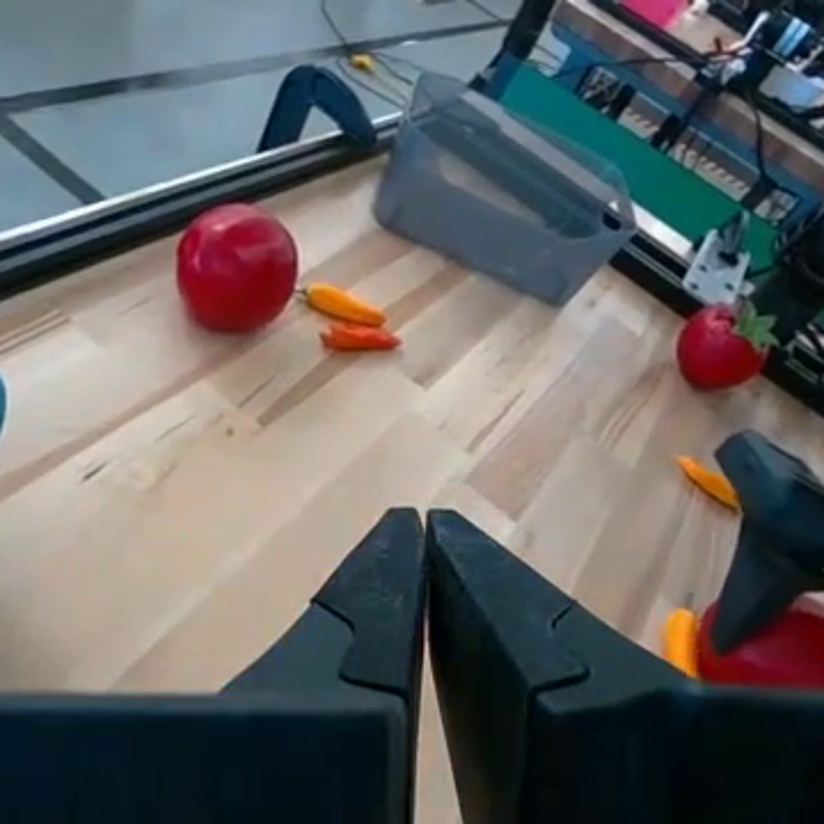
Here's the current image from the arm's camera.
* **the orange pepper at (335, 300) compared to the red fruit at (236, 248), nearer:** The red fruit.
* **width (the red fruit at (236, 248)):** 6.5 cm.
